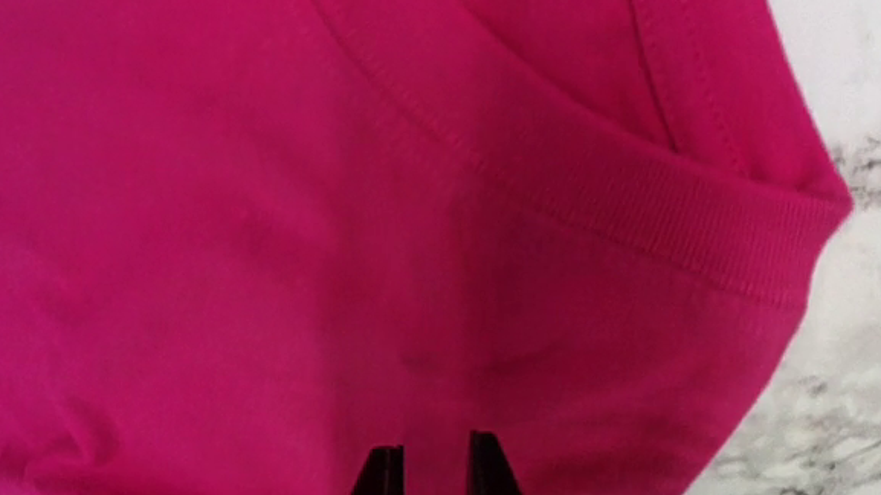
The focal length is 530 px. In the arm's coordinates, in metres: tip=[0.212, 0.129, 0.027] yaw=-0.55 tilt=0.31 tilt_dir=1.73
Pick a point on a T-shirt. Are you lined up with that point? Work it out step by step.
T-shirt: at (348, 147)
Spot straight below the gripper: (436, 409)
Offset right in the picture ≈ -0.020 m
Offset up in the picture ≈ 0.057 m
Picture right, in the arm's axes = (cos(yaw), sin(yaw)) = (cos(-0.55), sin(-0.55)) = (0.853, -0.523)
Picture up, in the arm's axes = (-sin(yaw), cos(yaw)) = (0.523, 0.853)
Move = offset right * picture right + offset up * picture up = -0.020 * (0.853, -0.523) + 0.057 * (0.523, 0.853) = (0.013, 0.059) m
Target = tip + move = (0.212, 0.129) + (0.013, 0.059) = (0.225, 0.188) m
Length of the move = sqrt(0.013^2 + 0.059^2) = 0.060 m
Lined up (within 0.02 m)? 0.060 >= 0.02, so no
